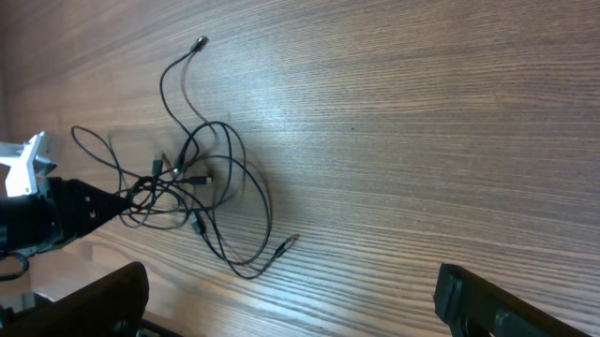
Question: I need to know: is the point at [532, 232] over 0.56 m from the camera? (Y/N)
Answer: N.

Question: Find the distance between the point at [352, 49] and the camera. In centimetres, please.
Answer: 31.7 cm, roughly.

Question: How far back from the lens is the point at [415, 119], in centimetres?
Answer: Depth: 29.4 cm.

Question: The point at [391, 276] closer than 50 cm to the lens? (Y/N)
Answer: Y.

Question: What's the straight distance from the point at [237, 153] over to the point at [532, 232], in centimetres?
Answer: Straight line: 32.6 cm.

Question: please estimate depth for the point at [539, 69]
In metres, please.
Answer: About 0.244 m from the camera.

